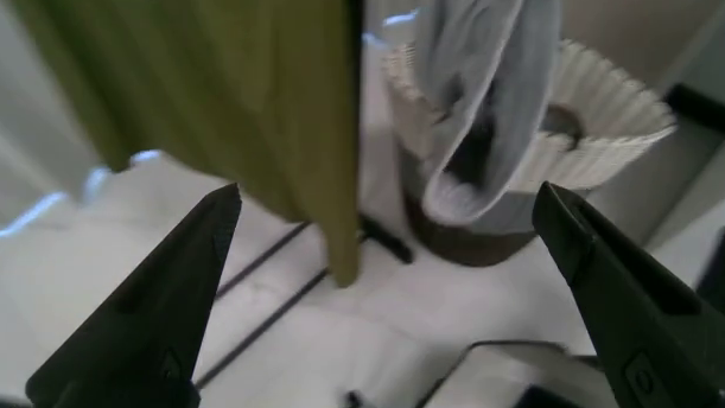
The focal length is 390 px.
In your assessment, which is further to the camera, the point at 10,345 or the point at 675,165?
the point at 675,165

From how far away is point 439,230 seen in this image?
0.917 meters

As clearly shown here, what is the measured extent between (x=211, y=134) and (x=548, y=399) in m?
0.629

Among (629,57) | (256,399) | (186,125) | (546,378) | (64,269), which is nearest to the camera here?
(186,125)

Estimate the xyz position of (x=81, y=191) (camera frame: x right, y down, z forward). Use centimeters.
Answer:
(-79.7, -3.5, 107.0)

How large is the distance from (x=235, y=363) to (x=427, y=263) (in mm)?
513

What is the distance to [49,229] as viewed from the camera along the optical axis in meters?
1.024

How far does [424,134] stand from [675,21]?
930 mm

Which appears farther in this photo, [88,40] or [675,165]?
[675,165]

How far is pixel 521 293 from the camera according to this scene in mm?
956

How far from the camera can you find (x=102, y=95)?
0.485 meters

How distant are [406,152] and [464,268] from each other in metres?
0.361

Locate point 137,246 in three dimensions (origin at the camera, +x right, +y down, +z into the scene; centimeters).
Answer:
(-59.5, 11.1, 100.2)

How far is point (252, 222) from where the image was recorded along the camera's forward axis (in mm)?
1052

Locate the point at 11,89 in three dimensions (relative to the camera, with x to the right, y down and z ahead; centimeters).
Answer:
(-79.7, -26.0, 85.3)

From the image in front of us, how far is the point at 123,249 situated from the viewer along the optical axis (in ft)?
3.263

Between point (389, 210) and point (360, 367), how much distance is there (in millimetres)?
424

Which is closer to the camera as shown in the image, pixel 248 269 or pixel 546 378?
pixel 546 378

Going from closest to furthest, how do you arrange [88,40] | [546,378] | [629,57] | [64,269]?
[88,40], [546,378], [64,269], [629,57]

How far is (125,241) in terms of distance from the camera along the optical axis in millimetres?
1008

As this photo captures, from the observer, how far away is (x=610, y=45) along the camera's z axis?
1.214m

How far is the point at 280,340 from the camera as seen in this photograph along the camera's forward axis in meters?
0.877

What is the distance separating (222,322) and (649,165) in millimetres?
1326
